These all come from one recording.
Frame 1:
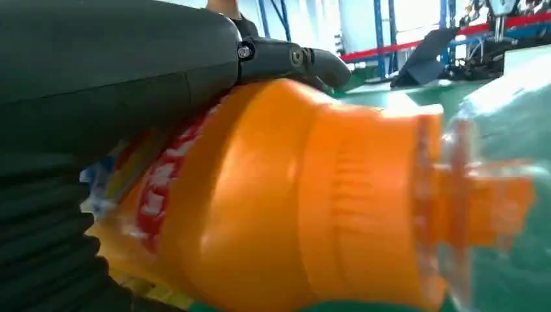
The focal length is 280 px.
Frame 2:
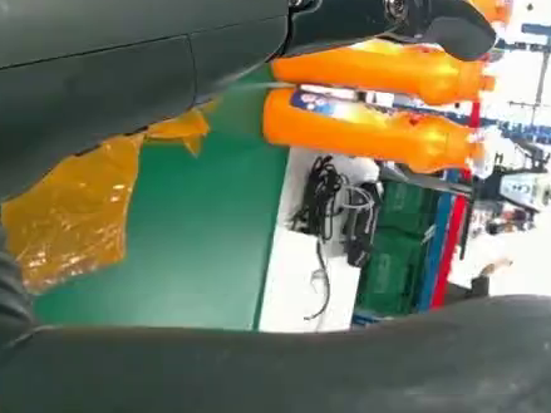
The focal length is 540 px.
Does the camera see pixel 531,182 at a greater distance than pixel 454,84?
Yep.

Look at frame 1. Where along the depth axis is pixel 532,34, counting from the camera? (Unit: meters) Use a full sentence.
The camera sees pixel 532,34 at a depth of 1.70 m.

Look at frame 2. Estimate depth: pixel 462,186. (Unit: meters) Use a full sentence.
Pixel 462,186 has a depth from the camera of 2.24 m.

